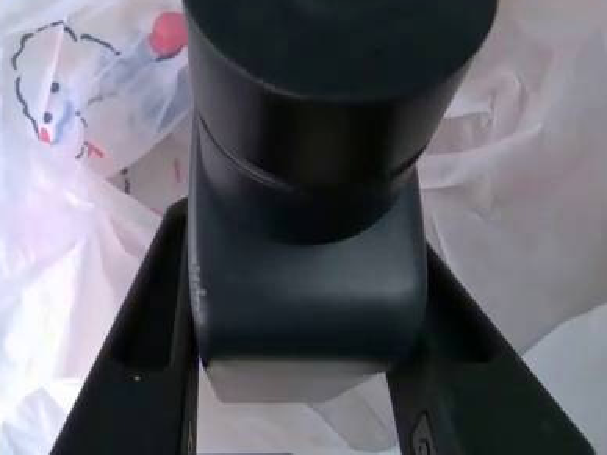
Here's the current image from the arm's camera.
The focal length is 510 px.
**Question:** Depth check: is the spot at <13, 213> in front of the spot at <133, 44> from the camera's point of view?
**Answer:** yes

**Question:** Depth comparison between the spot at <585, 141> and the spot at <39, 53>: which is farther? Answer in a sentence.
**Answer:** I think the spot at <585, 141>.

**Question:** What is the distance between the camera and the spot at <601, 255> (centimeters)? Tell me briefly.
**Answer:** Depth: 20.9 centimetres.

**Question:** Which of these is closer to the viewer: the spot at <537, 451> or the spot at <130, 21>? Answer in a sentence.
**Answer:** That would be the spot at <537, 451>.

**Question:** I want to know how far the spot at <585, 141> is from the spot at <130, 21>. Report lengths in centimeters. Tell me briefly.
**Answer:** approx 18.8 centimetres

